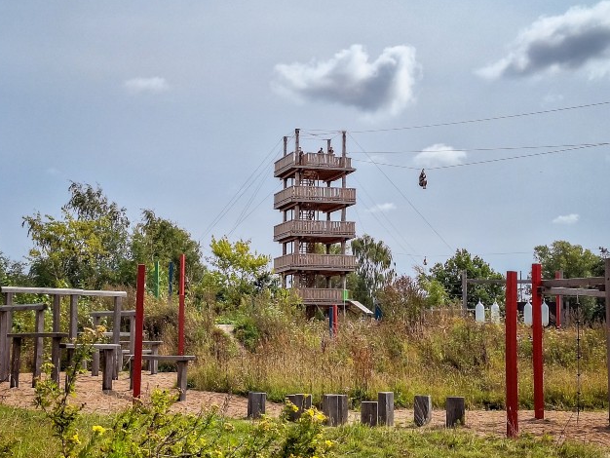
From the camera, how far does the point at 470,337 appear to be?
48.9 ft

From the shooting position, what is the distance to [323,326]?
744 inches

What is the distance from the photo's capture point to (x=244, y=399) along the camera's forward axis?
12016 mm

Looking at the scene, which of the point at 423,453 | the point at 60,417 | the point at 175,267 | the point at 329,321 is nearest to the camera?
the point at 60,417

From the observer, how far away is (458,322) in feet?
56.2

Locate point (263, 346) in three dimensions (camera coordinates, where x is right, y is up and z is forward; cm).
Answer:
(-74, -210, 1458)

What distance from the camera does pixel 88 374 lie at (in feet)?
48.3

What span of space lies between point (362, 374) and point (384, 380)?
504 millimetres

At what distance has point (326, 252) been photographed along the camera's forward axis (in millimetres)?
45771

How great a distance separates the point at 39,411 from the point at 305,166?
33.9m

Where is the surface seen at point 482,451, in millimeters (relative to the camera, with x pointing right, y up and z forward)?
(1711, -2143, 7867)

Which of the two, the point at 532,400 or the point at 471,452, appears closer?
the point at 471,452

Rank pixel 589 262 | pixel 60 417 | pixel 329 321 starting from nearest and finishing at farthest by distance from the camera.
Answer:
pixel 60 417, pixel 329 321, pixel 589 262

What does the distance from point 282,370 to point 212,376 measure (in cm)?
131

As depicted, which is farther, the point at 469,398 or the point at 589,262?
the point at 589,262

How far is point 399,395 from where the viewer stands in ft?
38.3

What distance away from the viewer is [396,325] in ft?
52.7

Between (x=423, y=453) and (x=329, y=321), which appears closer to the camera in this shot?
(x=423, y=453)

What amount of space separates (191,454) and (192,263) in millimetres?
41531

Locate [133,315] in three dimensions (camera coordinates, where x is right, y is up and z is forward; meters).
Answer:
(-2.99, -1.51, 14.21)

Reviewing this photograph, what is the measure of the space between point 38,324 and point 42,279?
27156 mm

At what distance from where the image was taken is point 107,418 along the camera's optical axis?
880 cm

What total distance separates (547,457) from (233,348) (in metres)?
9.22
